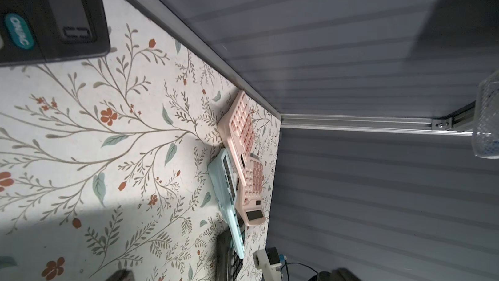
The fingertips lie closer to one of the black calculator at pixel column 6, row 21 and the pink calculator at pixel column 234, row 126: the black calculator.
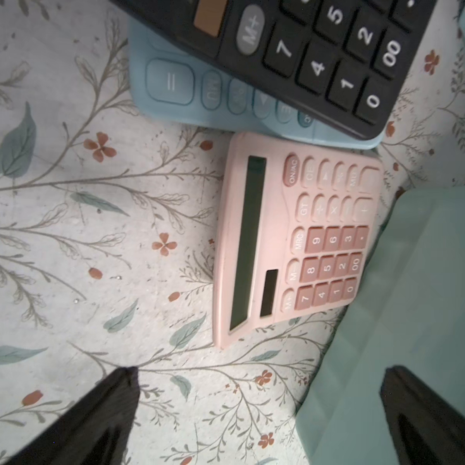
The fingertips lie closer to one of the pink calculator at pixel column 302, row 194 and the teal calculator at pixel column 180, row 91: the pink calculator.
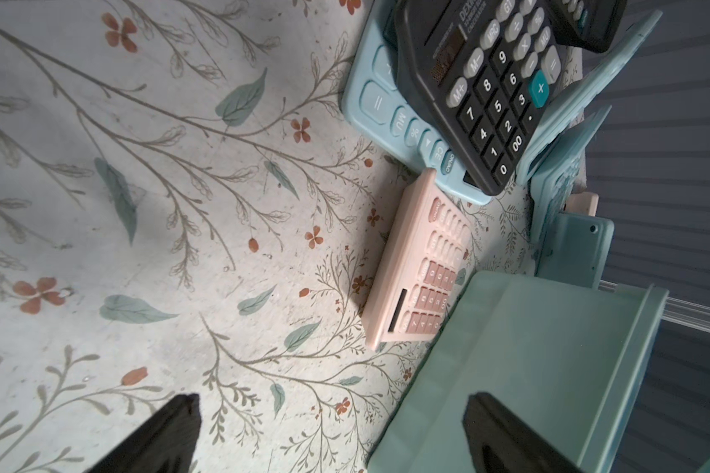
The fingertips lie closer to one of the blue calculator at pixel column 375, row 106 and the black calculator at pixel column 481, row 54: the blue calculator.
